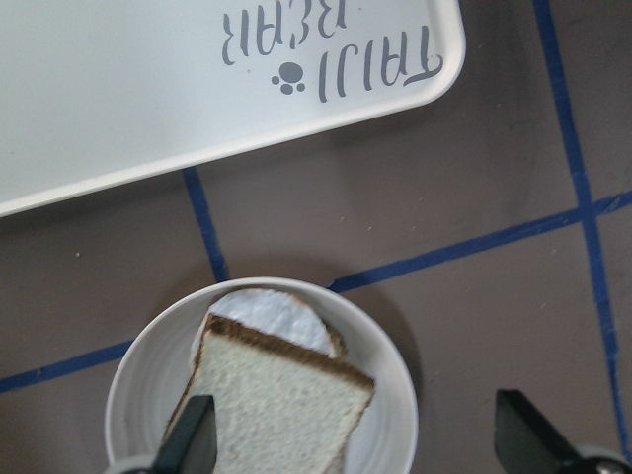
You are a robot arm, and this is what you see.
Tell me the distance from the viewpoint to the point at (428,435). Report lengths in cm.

About 32.6 centimetres from the camera.

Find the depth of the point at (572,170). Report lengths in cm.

Roughly 30.2 centimetres from the viewpoint.

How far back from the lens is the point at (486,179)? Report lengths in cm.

Around 30.2 centimetres.

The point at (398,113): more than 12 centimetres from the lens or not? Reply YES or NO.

YES

